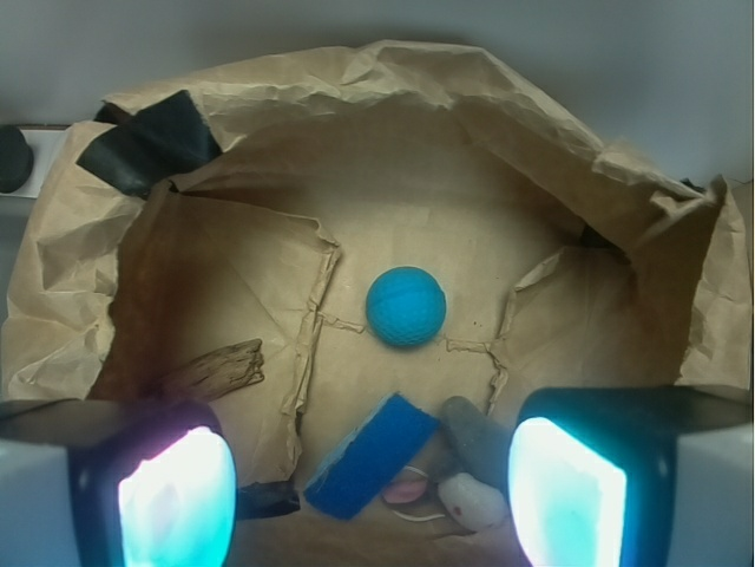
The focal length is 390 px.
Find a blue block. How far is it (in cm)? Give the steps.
Location: (372, 456)
Edges: (320, 510), (417, 407)
Size in the image = √((417 − 320)² + (510 − 407)²) = 141 px
Actual size ≈ 7.1 cm
Depth = focal length × actual size ÷ size in the image = 390 × 7.1 ÷ 141 = 19.6 cm
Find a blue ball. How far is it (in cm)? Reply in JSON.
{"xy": [407, 307], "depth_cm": 19.3}
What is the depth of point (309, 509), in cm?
20.0
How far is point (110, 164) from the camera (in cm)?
11.6
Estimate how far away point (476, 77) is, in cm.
14.1
